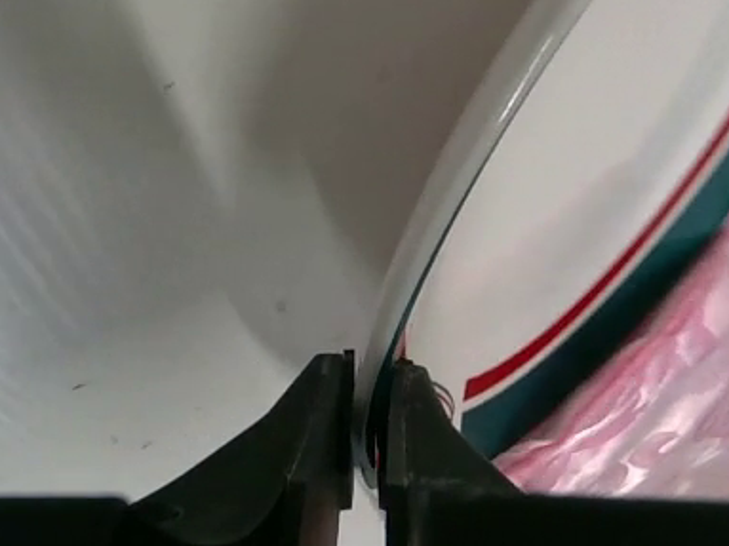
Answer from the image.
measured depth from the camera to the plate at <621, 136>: 0.21 meters
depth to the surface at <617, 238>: 0.24 meters
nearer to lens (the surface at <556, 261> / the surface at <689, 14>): The surface at <689, 14>
